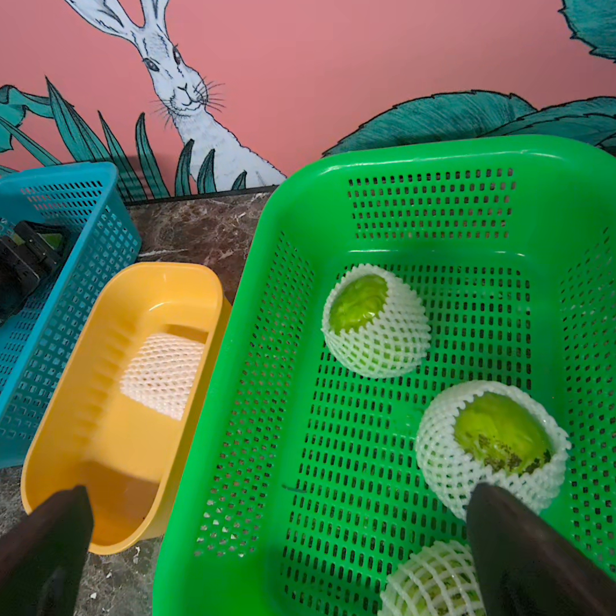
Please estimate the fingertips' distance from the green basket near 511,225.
32.3 centimetres
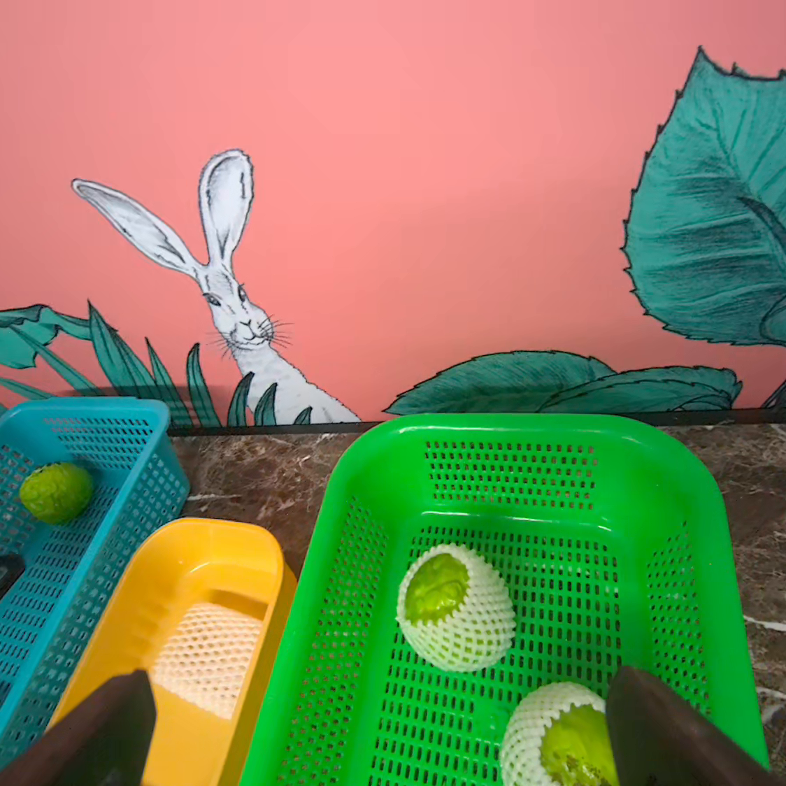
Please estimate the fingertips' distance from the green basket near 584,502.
33.6 centimetres
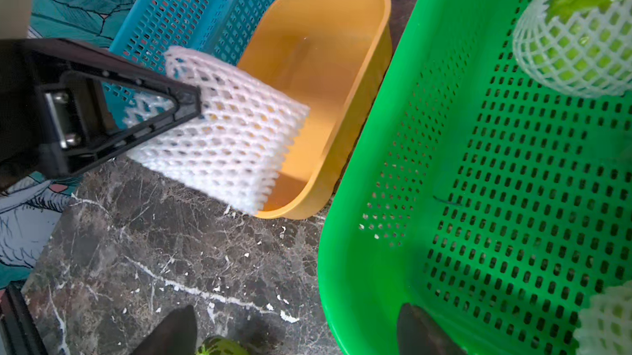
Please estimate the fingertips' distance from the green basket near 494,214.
19.5 centimetres
